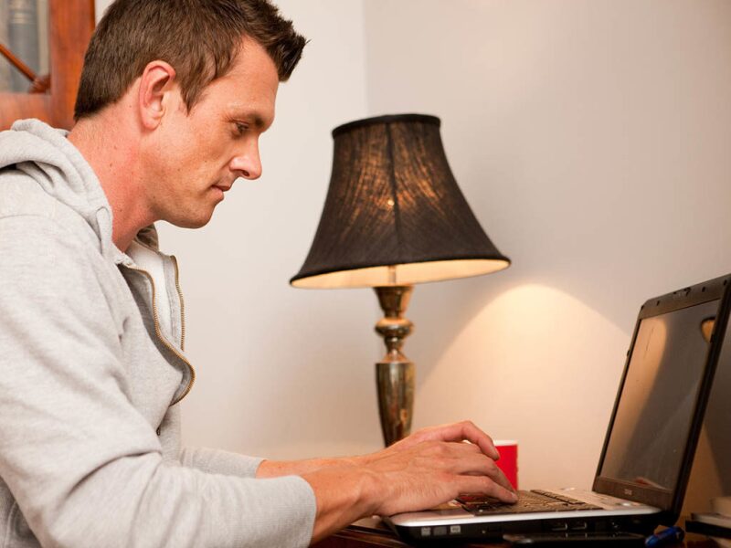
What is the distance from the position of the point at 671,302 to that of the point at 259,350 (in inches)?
45.6

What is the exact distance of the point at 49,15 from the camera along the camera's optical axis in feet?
5.77

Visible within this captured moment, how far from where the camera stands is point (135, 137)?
1064 millimetres

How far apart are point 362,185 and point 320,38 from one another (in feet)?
2.79

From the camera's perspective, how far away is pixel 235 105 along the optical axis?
3.58 feet

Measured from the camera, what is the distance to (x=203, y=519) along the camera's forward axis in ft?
2.54

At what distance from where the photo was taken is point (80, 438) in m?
0.75

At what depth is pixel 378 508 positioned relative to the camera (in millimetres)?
905

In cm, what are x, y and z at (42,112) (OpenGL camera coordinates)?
(-68, 34, -175)

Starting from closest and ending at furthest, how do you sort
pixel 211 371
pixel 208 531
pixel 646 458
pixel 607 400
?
1. pixel 208 531
2. pixel 646 458
3. pixel 607 400
4. pixel 211 371

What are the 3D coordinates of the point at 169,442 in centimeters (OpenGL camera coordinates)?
(-27, -23, -114)

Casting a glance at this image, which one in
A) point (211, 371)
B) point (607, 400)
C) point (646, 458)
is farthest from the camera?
point (211, 371)

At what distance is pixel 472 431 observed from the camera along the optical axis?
1149mm

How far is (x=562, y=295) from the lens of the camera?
159cm

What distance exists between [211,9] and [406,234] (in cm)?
52

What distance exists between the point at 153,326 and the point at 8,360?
32 cm

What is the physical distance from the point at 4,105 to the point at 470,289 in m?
1.07

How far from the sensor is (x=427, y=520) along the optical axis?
0.84m

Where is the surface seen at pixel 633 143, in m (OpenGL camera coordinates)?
(0.47, 0.23, -1.45)

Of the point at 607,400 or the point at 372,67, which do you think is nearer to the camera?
the point at 607,400

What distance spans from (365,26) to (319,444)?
1.14 meters

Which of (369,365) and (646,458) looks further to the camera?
(369,365)

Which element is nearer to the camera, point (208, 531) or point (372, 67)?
point (208, 531)
